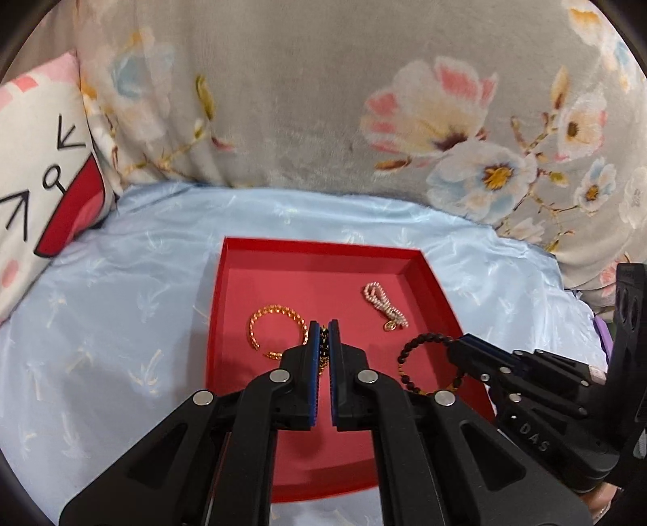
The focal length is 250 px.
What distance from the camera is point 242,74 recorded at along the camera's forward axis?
0.234 m

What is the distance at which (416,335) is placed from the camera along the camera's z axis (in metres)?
0.272

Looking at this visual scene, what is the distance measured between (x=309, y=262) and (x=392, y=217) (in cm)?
17.9

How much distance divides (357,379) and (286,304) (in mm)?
194

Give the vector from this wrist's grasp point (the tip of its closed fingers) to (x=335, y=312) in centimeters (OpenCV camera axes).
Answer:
(1.3, 2.1, 14.2)

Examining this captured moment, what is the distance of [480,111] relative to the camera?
25.5cm

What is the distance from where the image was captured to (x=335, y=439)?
0.174 metres

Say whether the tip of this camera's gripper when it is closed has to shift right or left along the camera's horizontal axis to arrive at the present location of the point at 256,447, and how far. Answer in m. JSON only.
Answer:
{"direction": "left", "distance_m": 0.016}

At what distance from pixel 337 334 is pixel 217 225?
254 mm

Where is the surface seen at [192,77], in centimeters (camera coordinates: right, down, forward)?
(-17.3, -24.3, 22.4)

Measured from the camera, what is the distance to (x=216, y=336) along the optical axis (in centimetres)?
19.1

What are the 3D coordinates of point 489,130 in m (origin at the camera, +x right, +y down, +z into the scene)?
(0.252, -0.200, 0.276)

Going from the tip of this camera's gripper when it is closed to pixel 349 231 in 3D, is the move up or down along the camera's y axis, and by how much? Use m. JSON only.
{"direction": "up", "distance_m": 0.078}

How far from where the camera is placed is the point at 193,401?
2.43 inches

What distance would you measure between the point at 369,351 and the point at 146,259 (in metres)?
0.279

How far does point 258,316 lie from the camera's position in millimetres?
243

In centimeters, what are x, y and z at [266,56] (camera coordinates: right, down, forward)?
(-7.0, -24.9, 21.8)

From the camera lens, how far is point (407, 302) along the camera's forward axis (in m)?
0.305

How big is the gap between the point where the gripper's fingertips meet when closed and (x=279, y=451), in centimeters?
12.7

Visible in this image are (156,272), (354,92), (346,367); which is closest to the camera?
(346,367)

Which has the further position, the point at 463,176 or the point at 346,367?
the point at 463,176

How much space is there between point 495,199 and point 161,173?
61.4 centimetres

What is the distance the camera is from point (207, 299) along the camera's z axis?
0.804 ft

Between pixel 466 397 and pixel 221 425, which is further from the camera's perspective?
pixel 466 397

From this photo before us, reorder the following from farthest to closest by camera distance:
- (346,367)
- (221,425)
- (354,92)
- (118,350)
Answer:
(354,92), (118,350), (346,367), (221,425)

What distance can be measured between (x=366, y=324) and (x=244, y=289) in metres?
0.141

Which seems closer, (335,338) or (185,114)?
(335,338)
